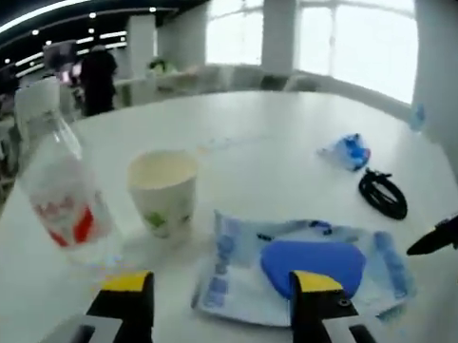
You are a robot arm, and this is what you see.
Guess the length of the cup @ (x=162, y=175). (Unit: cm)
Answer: 8.6cm or so.
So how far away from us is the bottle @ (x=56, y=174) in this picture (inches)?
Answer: 3.7in.
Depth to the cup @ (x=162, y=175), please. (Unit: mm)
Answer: The camera is 174mm from the cup @ (x=162, y=175).
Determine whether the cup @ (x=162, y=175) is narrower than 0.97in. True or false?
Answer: False
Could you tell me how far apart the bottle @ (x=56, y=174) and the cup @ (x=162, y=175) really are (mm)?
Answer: That's roughly 94mm.
